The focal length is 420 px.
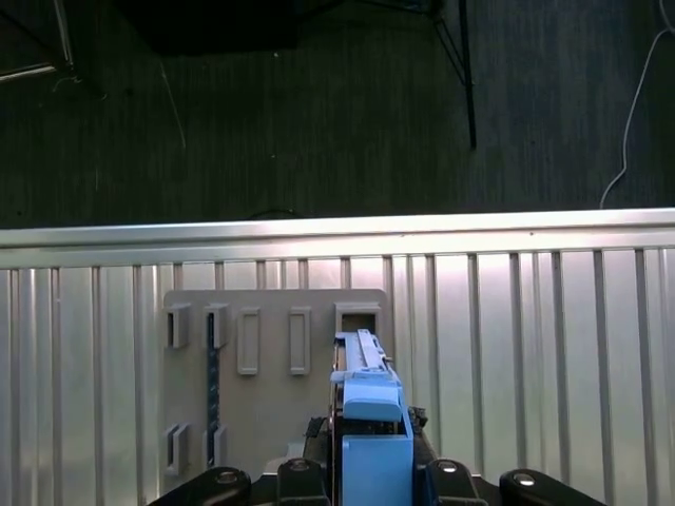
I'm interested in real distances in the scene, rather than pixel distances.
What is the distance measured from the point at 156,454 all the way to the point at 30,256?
22.0cm

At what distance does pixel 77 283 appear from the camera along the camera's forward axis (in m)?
0.39

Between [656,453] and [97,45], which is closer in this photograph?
[656,453]

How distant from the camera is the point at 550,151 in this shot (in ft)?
3.73

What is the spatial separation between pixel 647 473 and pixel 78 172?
1371 millimetres

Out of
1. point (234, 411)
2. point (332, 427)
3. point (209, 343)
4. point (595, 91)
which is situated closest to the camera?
point (332, 427)

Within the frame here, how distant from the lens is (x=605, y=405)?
0.39 m

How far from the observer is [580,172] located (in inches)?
44.58

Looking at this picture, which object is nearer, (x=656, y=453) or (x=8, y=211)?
(x=656, y=453)

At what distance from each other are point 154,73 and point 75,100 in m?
0.24

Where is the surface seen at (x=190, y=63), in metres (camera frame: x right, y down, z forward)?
(-0.417, -0.550, 1.174)

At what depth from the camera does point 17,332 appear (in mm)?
389

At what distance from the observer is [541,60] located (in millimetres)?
1147

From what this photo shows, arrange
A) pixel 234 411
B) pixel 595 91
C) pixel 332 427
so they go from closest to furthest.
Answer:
pixel 332 427 → pixel 234 411 → pixel 595 91

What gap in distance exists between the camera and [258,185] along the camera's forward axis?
115.5 cm

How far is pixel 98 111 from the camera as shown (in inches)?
46.47

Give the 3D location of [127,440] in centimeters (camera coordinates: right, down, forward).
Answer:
(-19.7, 17.1, 38.8)

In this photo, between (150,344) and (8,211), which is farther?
(8,211)

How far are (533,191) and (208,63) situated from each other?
97.2 centimetres

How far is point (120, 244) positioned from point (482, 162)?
991 mm

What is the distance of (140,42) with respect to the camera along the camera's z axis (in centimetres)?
118.2

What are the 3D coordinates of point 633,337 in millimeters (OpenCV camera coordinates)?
(276, 75, 386)

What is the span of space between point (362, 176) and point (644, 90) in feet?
2.69
